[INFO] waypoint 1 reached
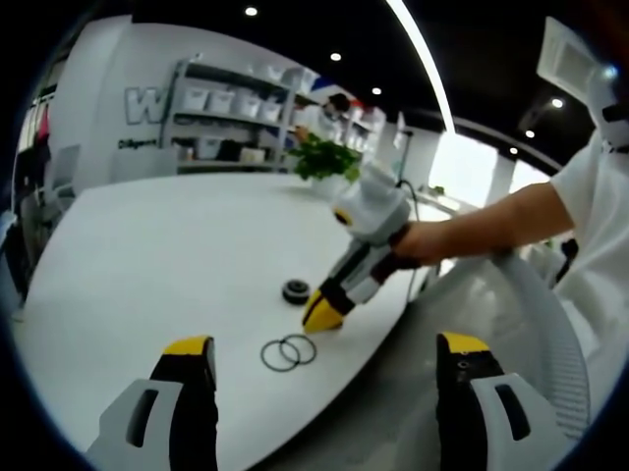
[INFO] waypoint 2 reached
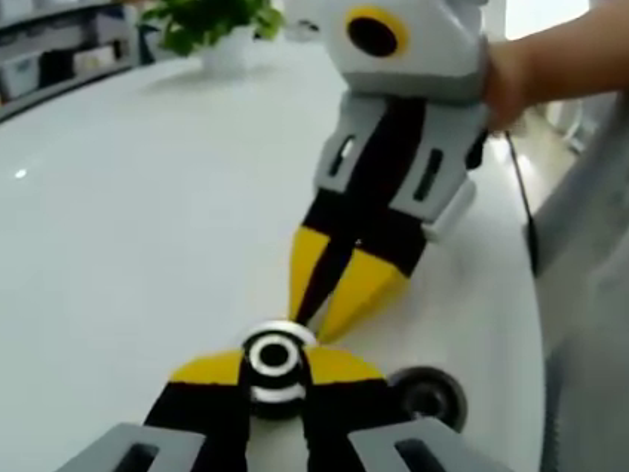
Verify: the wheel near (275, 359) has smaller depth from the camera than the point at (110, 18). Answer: yes
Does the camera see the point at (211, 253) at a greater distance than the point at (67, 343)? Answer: yes
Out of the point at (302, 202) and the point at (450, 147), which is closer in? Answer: Weighing the point at (302, 202) against the point at (450, 147) for camera distance, the nearer is the point at (450, 147).
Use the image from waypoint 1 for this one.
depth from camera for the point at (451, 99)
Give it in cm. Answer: Along the camera's viewing axis, the point at (451, 99) is 306.5 centimetres out.
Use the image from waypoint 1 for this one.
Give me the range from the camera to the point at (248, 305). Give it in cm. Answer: The point at (248, 305) appears at a camera distance of 27.2 centimetres.
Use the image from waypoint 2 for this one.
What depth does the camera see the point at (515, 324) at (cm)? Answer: The range from the camera to the point at (515, 324) is 15.9 centimetres.
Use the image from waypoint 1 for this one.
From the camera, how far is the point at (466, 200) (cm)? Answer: The scene depth at the point at (466, 200) is 411.5 centimetres.
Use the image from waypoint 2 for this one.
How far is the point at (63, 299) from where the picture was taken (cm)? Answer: The camera is separated from the point at (63, 299) by 15.5 centimetres.
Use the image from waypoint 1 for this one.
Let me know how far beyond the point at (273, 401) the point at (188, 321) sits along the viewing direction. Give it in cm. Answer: Measured from the camera, the point at (188, 321) sits behind the point at (273, 401) by 5.8 centimetres.
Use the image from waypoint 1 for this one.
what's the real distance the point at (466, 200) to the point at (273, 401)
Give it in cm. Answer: Between the point at (466, 200) and the point at (273, 401), the distance is 546.3 centimetres.
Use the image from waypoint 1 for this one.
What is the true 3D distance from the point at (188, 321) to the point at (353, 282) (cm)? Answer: The distance from the point at (188, 321) to the point at (353, 282) is 21.2 centimetres.
